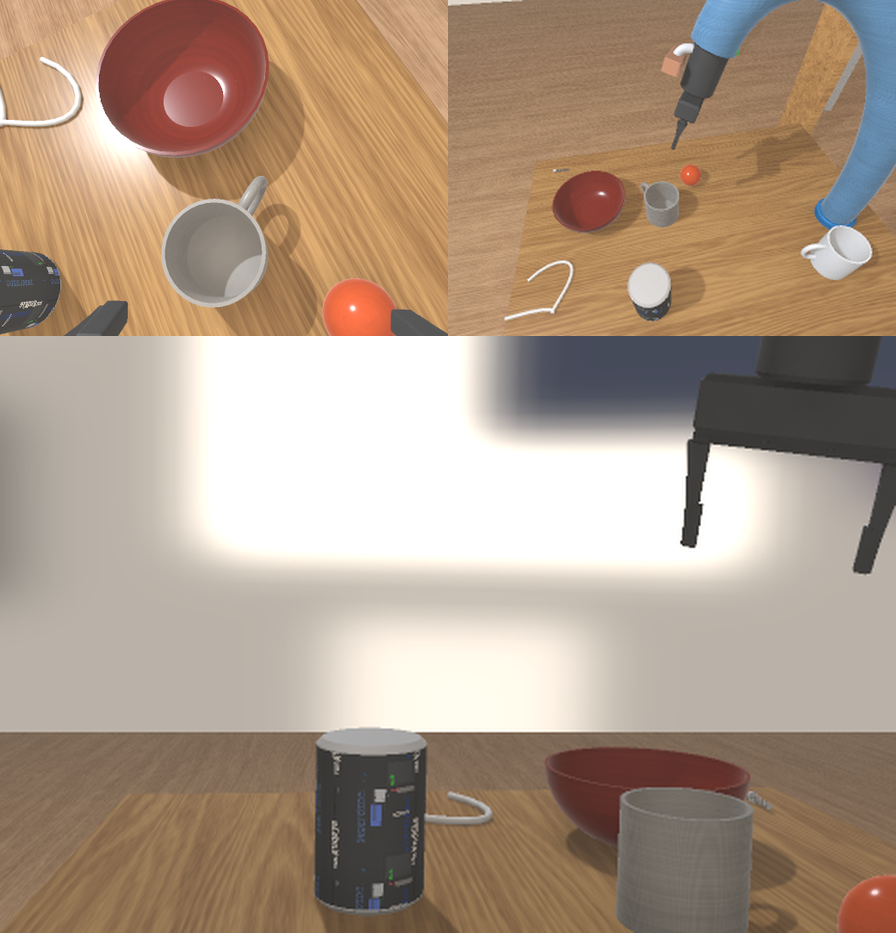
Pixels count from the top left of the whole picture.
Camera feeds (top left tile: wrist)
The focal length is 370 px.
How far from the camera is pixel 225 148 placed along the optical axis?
1.270 ft

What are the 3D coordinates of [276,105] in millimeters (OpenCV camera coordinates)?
(57, -67, 392)

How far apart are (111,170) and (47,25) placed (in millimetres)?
1224

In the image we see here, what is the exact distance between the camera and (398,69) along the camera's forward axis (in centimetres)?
38.4

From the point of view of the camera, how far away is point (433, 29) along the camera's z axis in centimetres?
114.0

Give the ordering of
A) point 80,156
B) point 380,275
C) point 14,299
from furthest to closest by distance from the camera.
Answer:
1. point 80,156
2. point 380,275
3. point 14,299

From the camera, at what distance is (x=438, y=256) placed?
0.330 meters

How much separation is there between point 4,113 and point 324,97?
0.370 metres

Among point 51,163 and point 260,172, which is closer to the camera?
point 260,172

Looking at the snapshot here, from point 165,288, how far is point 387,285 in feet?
0.676

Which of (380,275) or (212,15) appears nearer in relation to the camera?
(380,275)

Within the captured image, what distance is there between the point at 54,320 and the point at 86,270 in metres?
0.056

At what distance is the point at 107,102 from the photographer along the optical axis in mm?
364

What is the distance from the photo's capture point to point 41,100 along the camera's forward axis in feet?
1.433

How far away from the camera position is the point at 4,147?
42.6 centimetres

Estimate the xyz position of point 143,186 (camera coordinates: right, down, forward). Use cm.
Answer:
(-8.5, 2.0, 38.8)

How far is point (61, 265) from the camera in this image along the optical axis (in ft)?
1.239
